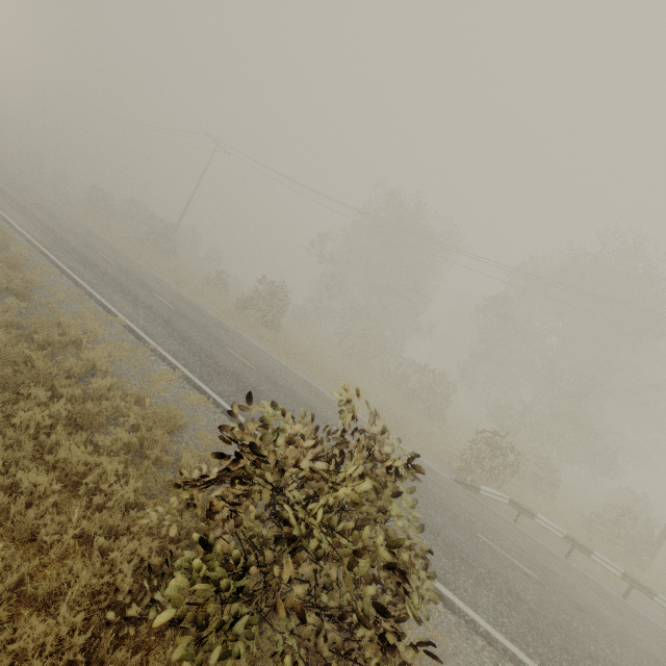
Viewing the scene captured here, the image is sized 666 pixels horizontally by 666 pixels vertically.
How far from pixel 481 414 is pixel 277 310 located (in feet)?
95.2

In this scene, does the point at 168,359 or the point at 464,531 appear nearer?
the point at 464,531

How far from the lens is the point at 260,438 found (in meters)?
3.48

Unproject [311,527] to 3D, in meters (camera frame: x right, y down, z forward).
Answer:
(-0.21, 1.88, 3.22)

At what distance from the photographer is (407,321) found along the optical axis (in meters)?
32.2

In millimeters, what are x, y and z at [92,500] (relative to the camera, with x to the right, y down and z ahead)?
(-3928, 2723, 5430)

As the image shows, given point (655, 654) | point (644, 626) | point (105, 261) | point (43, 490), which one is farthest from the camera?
point (105, 261)

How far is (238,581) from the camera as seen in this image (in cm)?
310

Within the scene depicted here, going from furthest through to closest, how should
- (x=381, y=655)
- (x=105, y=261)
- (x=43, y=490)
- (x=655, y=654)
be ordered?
(x=105, y=261) > (x=655, y=654) > (x=43, y=490) > (x=381, y=655)

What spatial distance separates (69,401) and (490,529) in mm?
12613

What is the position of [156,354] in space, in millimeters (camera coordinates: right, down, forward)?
(-5951, 720, 11234)

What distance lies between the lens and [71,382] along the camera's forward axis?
7.33 metres

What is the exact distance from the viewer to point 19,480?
4871 mm

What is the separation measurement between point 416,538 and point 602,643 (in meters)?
8.79

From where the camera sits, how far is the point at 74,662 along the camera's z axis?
11.5 feet

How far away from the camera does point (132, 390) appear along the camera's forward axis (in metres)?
8.19

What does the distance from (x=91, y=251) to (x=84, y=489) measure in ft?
60.1

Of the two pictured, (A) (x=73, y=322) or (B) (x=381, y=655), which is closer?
(B) (x=381, y=655)

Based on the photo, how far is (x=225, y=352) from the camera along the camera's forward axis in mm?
14305

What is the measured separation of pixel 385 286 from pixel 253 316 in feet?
39.7
